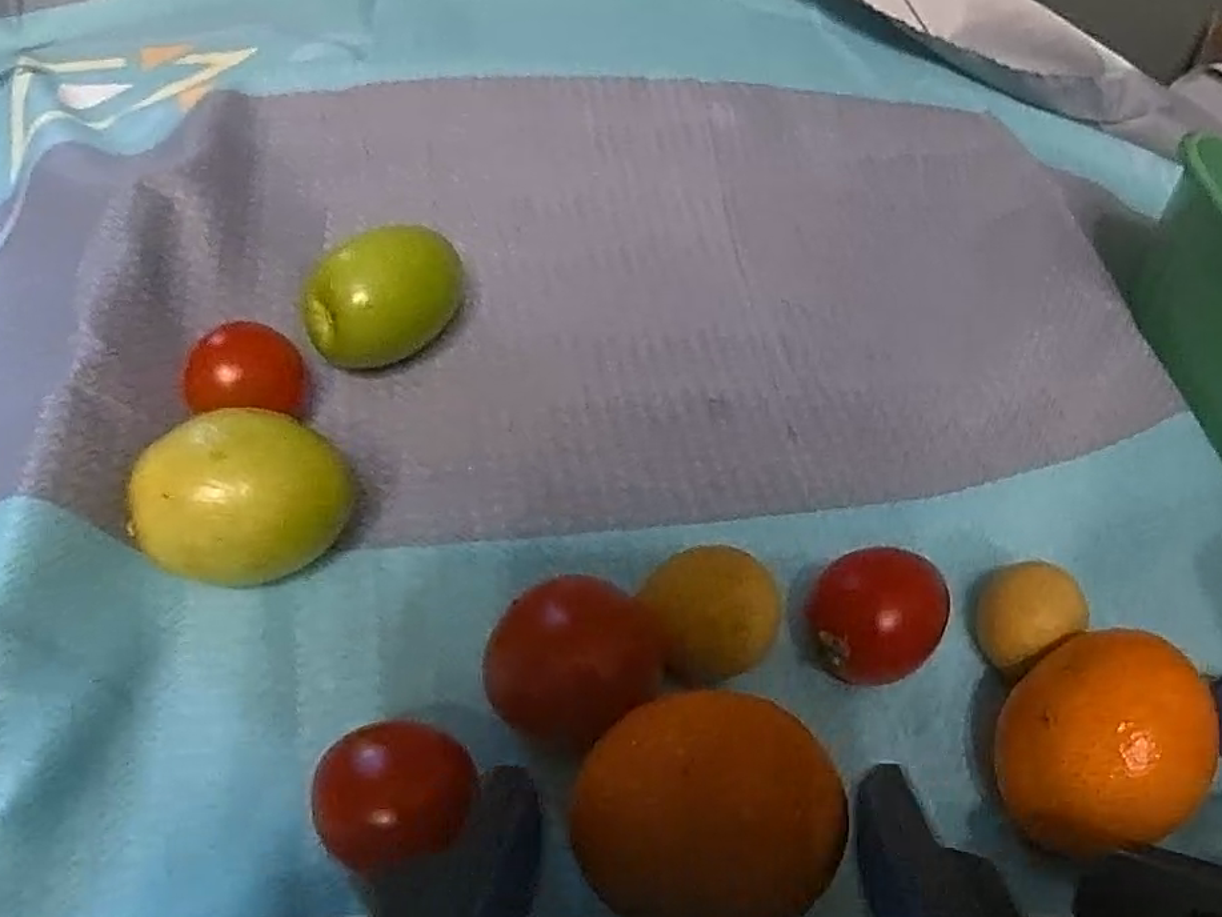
how wide would u say the orange @ 710,811 is
A rough figure will do.
4 cm
Is the small red tomato @ 881,605 small enough across to fit a 1.4 cm opening? Yes or no?
No
For this photo, is the small red tomato @ 881,605 or the orange @ 710,811 closer to the camera?
The orange
